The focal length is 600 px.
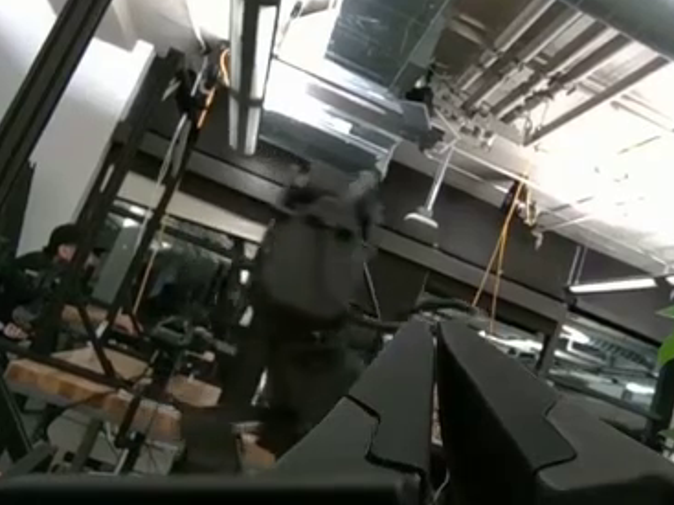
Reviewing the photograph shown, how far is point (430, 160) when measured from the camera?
4.915m

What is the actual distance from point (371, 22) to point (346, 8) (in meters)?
0.142

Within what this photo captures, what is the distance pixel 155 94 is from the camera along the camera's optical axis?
164.48 inches

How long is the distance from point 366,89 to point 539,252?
6.704ft

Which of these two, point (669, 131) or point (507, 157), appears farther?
point (507, 157)

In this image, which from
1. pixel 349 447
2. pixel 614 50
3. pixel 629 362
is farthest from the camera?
pixel 629 362

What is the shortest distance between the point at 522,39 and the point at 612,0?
124.2 cm

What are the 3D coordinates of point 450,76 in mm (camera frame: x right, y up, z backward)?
(712, 1092, -3659)

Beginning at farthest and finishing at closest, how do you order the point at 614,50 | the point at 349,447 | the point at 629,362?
the point at 629,362 > the point at 614,50 > the point at 349,447

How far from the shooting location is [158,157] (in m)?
4.240

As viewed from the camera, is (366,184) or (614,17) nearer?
(366,184)

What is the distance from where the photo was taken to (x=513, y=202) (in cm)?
482.1

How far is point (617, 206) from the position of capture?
164.47 inches

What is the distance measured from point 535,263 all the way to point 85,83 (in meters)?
3.580

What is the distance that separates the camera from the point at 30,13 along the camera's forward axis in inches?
165.52

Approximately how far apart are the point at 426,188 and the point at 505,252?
0.839m

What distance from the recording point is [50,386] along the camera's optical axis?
5.390 ft

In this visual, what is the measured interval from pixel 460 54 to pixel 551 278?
2201 millimetres

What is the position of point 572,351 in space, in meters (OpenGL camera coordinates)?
(1.905, -0.802, -4.679)

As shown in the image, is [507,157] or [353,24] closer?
[353,24]

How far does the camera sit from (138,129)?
4.093 meters

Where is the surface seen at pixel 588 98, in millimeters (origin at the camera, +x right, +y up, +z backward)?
(1442, 883, -3301)

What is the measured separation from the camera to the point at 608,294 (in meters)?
4.739
